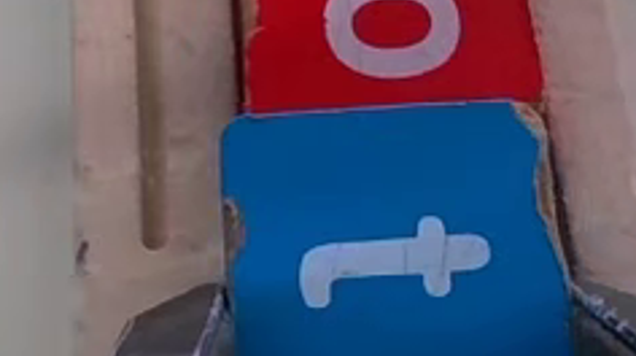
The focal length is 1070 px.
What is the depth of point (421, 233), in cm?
9.7
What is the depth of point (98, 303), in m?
0.112
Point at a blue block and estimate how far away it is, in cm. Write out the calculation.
Pixel: (397, 284)
Opposite edges: (232, 289), (562, 265)
Apparent size = sqrt((562 - 232)^2 + (289 - 265)^2) = 331 px
Physical size: about 3.0 cm
Distance = focal length * physical size / apparent size = 1070 * 3.0 / 331 = 9.7 cm
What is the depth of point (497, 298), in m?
0.093
